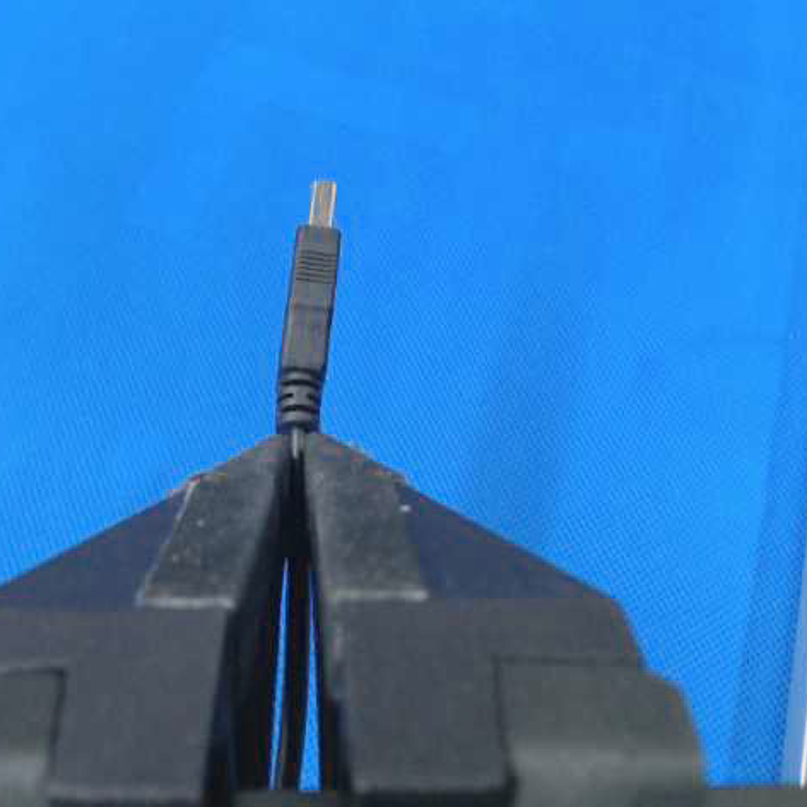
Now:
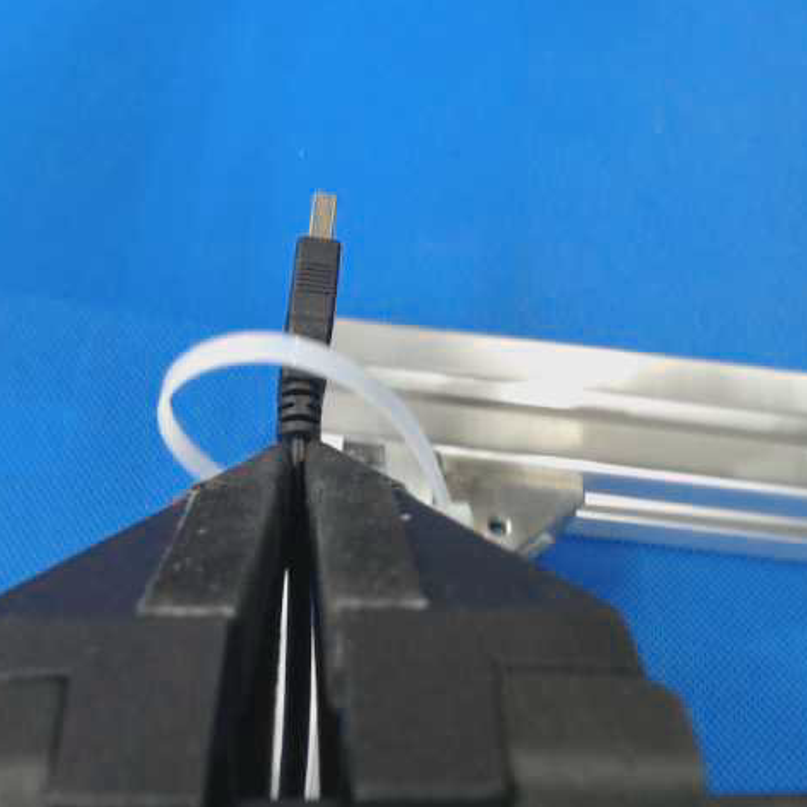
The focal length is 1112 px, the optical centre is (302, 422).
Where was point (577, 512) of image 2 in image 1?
out of view
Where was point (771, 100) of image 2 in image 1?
out of view
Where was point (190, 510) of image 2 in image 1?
on the gripper
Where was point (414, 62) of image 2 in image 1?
out of view
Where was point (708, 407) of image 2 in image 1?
out of view
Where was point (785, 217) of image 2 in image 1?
out of view
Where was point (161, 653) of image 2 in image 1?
on the gripper
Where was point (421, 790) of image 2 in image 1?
on the gripper
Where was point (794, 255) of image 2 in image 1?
out of view
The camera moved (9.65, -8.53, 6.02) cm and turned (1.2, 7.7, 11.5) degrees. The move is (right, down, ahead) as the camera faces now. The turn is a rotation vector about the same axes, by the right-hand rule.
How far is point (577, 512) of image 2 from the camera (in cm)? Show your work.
Same point in image 1: out of view, so can't triangulate
Estimated depth ≈ 19.4 cm
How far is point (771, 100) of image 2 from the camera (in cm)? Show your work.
Same point in image 1: out of view, so can't triangulate
Estimated depth ≈ 26.5 cm
